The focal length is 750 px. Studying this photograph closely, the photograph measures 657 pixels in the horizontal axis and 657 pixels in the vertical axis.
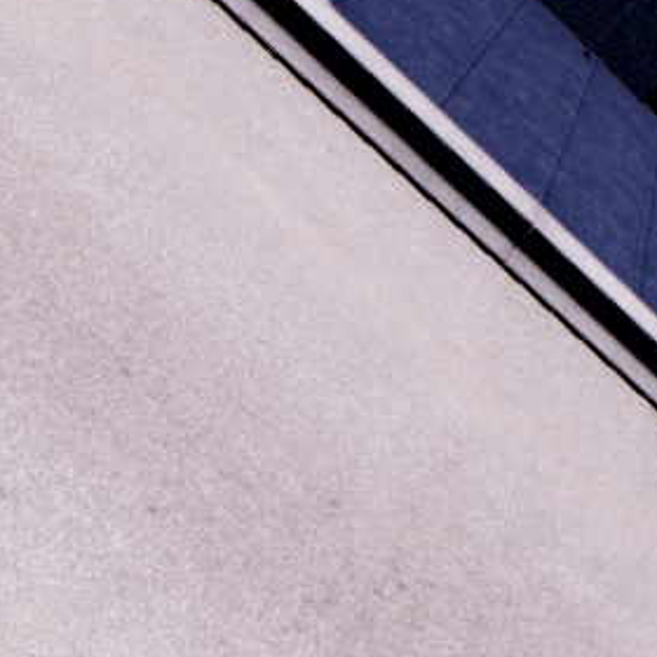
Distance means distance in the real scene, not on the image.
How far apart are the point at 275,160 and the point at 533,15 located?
621 cm

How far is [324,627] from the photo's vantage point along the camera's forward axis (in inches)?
135

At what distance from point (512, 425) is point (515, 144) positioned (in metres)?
3.29

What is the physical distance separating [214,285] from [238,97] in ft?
6.31

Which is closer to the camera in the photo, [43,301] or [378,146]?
[43,301]

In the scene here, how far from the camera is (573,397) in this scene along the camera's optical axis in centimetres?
608

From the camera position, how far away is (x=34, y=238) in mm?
3845

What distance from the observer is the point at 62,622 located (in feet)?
8.99

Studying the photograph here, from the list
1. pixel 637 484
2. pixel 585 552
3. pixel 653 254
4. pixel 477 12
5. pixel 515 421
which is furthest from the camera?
pixel 477 12

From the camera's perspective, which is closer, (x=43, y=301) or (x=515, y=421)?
(x=43, y=301)

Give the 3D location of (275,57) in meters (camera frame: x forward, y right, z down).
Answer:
(6.39, -0.45, -2.07)

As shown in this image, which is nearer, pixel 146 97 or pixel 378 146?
pixel 146 97

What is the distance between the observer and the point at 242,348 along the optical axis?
424cm

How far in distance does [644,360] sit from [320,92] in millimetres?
3681

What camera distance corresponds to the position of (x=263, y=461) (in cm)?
384

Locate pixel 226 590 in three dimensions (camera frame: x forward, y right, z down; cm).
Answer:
(325, -47, 120)

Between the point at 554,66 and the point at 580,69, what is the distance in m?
0.76

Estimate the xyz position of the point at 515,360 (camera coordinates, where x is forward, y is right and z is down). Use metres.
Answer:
(5.89, 1.41, 0.29)

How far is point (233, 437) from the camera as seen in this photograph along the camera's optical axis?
3.82 m

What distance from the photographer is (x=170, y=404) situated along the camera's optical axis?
3.71m

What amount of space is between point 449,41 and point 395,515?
5544 millimetres

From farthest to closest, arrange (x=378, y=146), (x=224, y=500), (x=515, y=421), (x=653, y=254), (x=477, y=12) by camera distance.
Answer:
1. (x=477, y=12)
2. (x=653, y=254)
3. (x=378, y=146)
4. (x=515, y=421)
5. (x=224, y=500)

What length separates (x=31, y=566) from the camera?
2.81 meters
